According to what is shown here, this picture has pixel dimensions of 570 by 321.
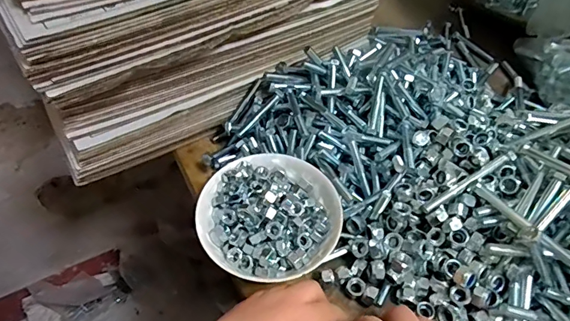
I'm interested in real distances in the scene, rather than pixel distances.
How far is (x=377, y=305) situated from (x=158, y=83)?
312 mm

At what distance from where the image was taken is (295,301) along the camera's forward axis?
13.34 inches

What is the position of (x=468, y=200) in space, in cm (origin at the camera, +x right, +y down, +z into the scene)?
(17.4, 3.8, 40.7)

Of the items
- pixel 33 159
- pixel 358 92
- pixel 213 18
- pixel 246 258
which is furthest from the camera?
pixel 33 159

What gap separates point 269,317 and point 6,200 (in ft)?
2.127

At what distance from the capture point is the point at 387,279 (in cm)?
40.2

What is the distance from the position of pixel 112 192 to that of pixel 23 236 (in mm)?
188

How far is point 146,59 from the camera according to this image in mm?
408

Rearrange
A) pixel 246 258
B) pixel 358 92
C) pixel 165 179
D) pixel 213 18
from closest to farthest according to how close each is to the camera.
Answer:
pixel 246 258 < pixel 213 18 < pixel 358 92 < pixel 165 179

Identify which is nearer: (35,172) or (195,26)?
(195,26)

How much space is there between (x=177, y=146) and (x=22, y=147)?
1.228ft

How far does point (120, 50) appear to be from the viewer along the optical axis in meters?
0.388

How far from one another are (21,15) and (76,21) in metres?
0.045

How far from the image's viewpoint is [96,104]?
42.7cm

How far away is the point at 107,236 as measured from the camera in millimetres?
975

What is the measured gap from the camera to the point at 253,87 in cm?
50.6

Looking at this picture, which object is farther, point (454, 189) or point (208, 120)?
point (208, 120)

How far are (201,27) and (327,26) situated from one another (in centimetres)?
17.2

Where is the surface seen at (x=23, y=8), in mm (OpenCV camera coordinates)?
(-215, -125, 357)

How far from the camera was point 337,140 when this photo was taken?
1.499 ft

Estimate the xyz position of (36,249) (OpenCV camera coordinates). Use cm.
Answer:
(-51.9, 18.5, 89.5)

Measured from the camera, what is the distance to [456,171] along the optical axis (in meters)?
0.420

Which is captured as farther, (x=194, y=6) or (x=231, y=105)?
(x=231, y=105)
